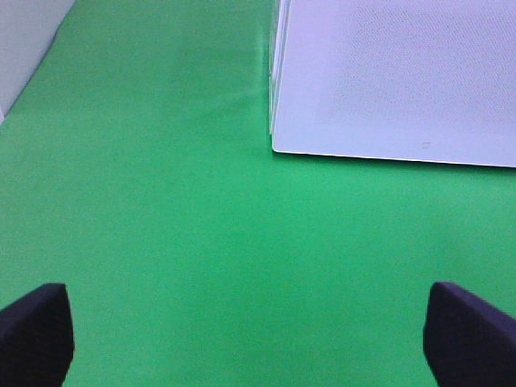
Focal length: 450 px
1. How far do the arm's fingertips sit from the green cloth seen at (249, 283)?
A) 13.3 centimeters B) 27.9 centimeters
B
